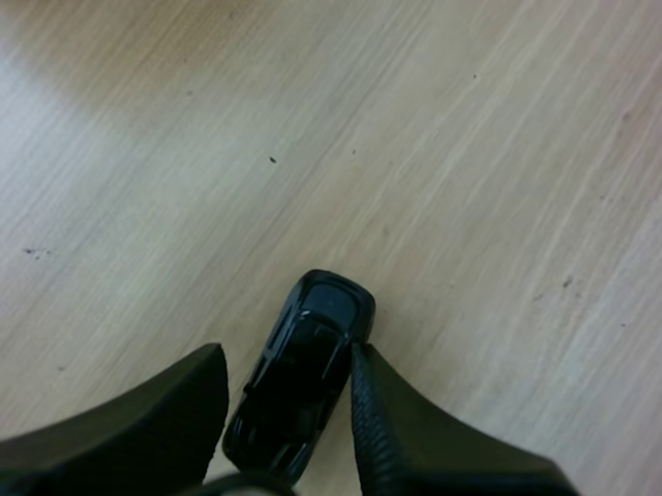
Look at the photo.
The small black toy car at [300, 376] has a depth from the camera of 120 mm.
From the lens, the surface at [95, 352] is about 139 mm away.
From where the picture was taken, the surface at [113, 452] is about 62 mm away.
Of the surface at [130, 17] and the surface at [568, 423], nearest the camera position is the surface at [568, 423].
